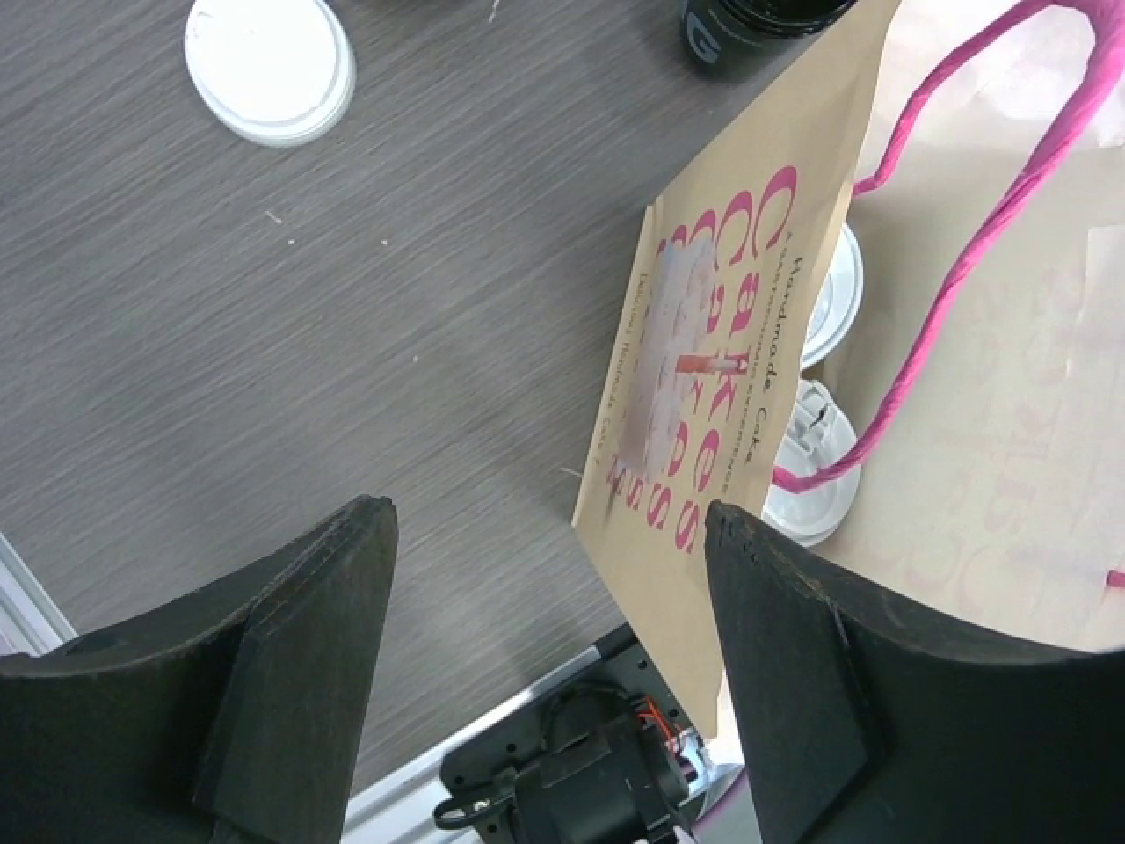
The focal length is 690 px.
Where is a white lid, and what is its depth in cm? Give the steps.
Location: (841, 291)
Edge pixels: (817, 362), (858, 246)
Span in pixels = sqrt((858 - 817)^2 + (362 - 246)^2) = 123 px
Actual span ≈ 5.6 cm
Distance = focal length * actual span / span in pixels = 690 * 5.6 / 123 = 31.4 cm
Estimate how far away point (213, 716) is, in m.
0.071
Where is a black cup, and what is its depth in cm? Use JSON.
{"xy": [732, 36], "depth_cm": 35.8}
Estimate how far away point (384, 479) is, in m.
0.433
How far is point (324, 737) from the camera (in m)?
0.104
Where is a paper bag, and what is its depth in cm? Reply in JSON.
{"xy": [740, 236], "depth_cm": 25.1}
